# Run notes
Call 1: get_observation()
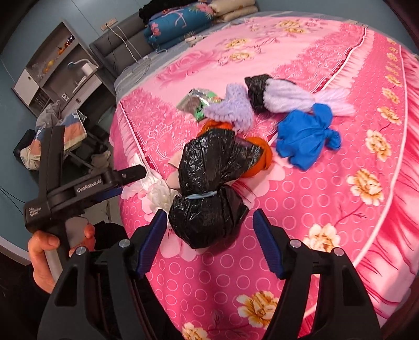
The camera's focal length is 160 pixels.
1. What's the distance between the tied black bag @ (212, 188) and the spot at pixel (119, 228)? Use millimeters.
around 210 mm
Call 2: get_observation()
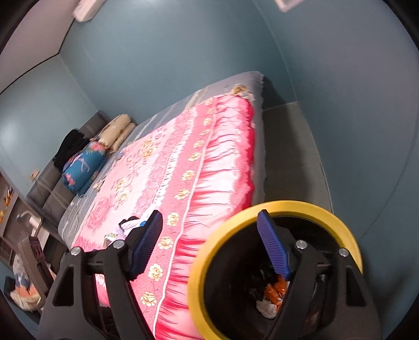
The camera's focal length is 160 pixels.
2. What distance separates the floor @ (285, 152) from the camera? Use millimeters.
around 1040 mm
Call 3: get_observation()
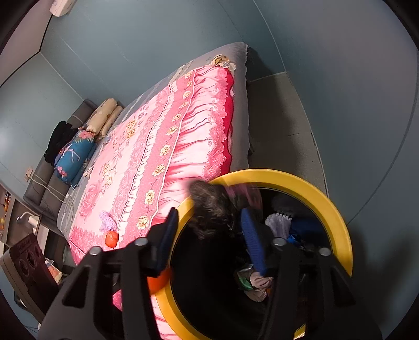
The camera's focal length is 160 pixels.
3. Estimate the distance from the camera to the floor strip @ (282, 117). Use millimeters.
around 972 mm
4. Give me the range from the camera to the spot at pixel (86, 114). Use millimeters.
around 1862 mm
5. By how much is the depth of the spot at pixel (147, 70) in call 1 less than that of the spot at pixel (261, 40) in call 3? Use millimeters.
182 mm
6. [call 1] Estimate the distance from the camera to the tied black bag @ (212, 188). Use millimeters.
around 149 mm
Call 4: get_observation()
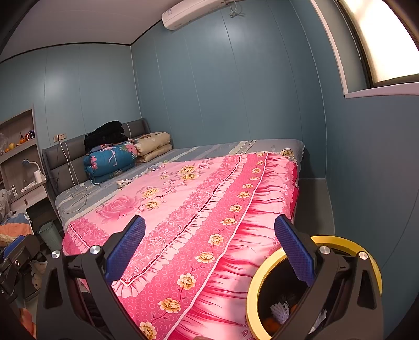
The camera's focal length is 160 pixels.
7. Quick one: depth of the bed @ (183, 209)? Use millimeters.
around 684 mm
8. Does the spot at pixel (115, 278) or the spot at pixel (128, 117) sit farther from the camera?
the spot at pixel (128, 117)
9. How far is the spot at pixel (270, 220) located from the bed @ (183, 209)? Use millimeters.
around 370 mm
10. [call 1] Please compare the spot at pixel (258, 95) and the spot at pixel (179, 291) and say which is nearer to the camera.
the spot at pixel (179, 291)
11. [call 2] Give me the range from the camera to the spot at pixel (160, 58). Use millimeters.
around 1371 mm
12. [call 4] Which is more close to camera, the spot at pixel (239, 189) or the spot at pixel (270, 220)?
the spot at pixel (270, 220)
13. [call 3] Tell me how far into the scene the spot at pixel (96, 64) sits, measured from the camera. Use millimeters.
around 1359 mm
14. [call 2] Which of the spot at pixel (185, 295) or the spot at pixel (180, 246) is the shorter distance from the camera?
the spot at pixel (185, 295)
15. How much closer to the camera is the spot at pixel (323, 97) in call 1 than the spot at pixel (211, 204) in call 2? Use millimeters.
254 mm
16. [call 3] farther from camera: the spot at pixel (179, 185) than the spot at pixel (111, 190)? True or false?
false
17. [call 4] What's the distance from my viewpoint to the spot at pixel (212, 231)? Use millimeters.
around 508 mm
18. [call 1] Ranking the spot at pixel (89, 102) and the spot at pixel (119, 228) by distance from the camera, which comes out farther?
the spot at pixel (89, 102)
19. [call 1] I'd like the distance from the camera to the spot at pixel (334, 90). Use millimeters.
around 166 mm
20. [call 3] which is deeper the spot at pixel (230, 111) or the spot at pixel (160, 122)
the spot at pixel (160, 122)
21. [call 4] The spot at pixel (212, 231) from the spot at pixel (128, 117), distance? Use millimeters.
around 2585 mm
